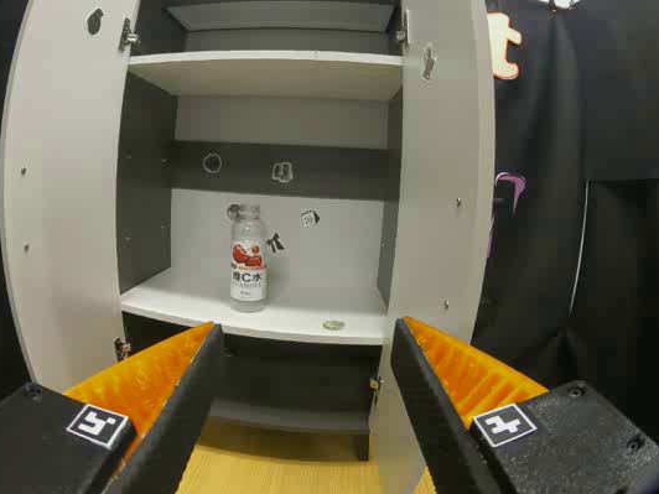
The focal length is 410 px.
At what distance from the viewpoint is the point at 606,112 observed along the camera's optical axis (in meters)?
1.018

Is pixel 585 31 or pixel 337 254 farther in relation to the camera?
pixel 585 31

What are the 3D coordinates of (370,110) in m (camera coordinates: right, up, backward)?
(0.086, 0.302, -0.729)

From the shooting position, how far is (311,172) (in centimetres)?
77.2

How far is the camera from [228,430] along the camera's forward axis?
2.438ft

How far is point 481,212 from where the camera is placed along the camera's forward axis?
279mm

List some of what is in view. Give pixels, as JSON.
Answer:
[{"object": "wooden tabletop", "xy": [300, 490]}]

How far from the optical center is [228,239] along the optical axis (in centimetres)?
82.6

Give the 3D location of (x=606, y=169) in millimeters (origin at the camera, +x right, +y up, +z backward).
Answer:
(948, 242, -1062)

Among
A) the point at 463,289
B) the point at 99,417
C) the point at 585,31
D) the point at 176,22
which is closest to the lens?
the point at 99,417

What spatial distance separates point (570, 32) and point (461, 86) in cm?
131.7

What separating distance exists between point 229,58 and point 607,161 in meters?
1.231

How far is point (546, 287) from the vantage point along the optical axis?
3.896 feet

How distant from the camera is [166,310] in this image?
0.631 meters

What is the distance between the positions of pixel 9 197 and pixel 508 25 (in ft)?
4.615

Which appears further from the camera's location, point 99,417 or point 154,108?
point 154,108

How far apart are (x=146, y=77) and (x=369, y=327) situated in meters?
0.627

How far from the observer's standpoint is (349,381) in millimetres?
781
